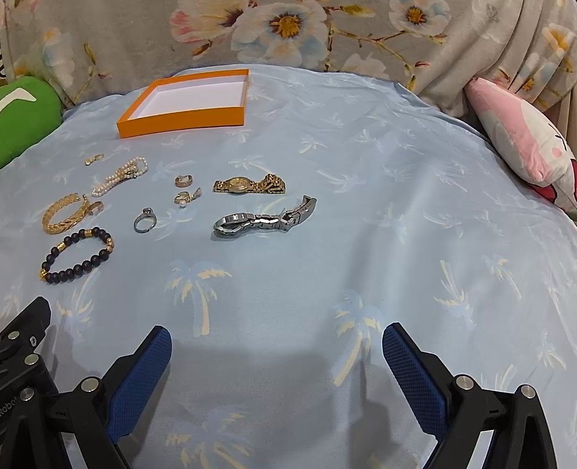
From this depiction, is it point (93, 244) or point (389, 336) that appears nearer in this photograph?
point (389, 336)

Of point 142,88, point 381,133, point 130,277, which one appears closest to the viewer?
point 130,277

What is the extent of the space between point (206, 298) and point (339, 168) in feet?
0.677

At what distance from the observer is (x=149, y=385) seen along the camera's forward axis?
3.07 inches

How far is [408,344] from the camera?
3.44 inches

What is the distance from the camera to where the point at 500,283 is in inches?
6.86

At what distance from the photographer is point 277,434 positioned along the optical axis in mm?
95

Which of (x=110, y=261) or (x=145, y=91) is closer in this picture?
(x=110, y=261)

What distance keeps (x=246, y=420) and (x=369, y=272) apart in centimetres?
12.0

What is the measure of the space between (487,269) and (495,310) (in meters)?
0.046

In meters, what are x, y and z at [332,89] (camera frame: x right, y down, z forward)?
(0.093, -0.304, 0.485)

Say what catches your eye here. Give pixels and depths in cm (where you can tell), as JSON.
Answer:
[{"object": "silver watch", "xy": [263, 222], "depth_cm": 19.5}, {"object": "pearl strand", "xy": [119, 177]}, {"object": "dark bead bracelet", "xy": [77, 256]}, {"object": "green cushion", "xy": [1, 126]}, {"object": "gold cuff bangle", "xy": [62, 218]}, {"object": "gold watch", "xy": [249, 185], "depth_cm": 23.4}]

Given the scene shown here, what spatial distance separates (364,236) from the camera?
0.199 meters

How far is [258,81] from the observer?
0.478m

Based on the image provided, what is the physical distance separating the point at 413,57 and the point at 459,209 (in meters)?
0.506

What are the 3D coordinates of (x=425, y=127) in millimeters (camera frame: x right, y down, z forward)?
(290, -232, 474)

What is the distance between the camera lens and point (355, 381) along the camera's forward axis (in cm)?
11.6

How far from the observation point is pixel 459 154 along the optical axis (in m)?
0.407
